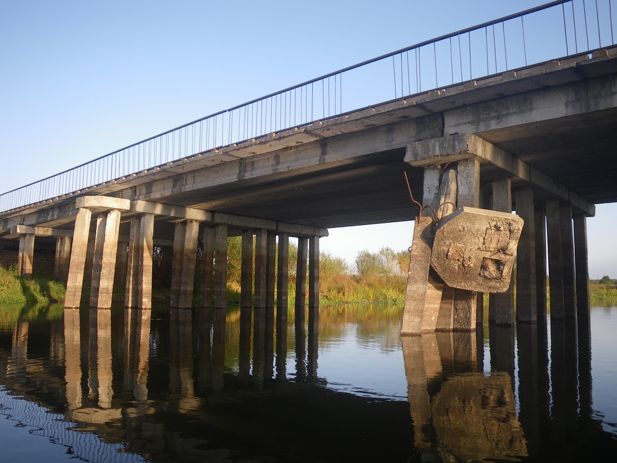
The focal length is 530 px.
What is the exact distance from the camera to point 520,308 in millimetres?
18547

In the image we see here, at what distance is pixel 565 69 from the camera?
1106 cm

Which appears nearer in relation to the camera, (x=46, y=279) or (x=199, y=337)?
(x=199, y=337)

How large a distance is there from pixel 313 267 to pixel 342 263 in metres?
35.2

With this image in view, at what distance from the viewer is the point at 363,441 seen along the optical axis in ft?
15.0

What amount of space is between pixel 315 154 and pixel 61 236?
28178 millimetres

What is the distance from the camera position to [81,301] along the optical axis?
103ft

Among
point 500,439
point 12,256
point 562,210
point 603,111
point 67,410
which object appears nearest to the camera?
point 500,439

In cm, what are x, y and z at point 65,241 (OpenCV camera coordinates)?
(-1783, 70, 3916)

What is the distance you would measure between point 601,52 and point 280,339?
9.52 metres

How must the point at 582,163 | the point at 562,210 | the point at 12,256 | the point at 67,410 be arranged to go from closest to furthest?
the point at 67,410, the point at 582,163, the point at 562,210, the point at 12,256

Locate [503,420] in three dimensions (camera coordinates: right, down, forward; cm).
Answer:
(190, 184, 520)

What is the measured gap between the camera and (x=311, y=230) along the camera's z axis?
33438mm

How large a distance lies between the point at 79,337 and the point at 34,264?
135 ft

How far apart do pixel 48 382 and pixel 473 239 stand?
30.0 feet

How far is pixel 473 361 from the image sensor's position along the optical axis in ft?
30.4

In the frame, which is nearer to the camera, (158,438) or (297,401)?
(158,438)

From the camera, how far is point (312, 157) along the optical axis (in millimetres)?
17062

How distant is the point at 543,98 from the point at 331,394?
909 centimetres

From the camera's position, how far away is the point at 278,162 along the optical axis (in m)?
18.3

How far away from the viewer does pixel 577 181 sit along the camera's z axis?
19922mm

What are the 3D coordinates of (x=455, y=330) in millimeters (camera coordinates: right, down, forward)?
(3883, 2619, 14117)

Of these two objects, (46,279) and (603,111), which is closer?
(603,111)
